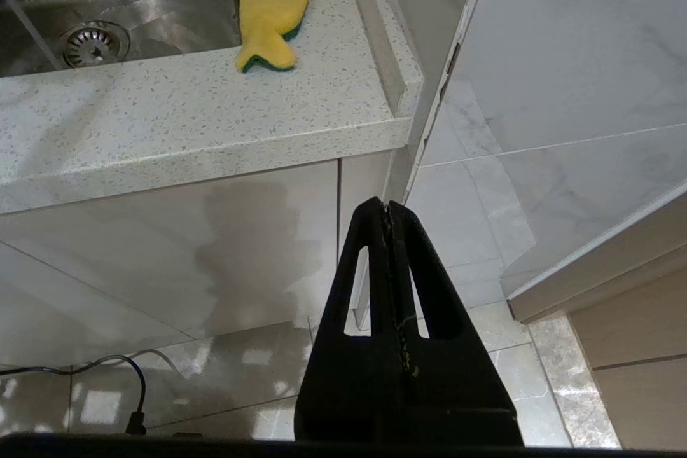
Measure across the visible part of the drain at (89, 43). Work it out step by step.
Real span ≈ 9.8 cm
Edge pixels: (63, 48), (129, 37)
Span in pixels = √((129 − 63)² + (48 − 37)²) = 67 px
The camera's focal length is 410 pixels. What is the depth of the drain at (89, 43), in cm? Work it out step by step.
Distance = focal length × real span / span in pixels = 410 × 9.8 / 67 = 60.0 cm
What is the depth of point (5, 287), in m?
0.502
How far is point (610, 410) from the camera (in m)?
0.954
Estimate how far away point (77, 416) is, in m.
0.979
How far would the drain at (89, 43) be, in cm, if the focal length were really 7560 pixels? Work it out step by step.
Distance = focal length × real span / span in pixels = 7560 × 9.8 / 67 = 1105.8 cm
